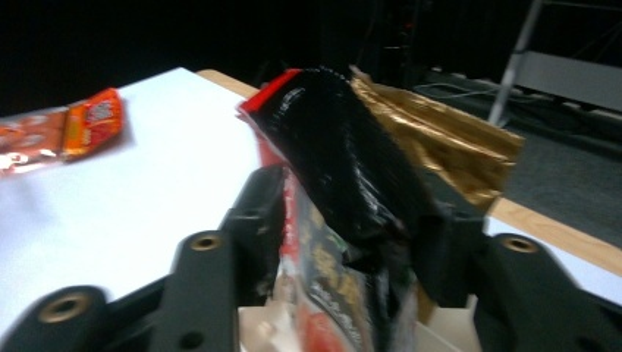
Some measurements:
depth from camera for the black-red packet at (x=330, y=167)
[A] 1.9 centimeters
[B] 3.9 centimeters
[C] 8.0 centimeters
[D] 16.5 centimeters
C

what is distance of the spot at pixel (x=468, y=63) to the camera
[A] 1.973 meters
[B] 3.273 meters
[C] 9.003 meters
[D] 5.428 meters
A

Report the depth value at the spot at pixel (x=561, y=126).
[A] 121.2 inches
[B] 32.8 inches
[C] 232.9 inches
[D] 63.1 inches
D

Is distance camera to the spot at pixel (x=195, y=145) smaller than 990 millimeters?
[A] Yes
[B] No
A

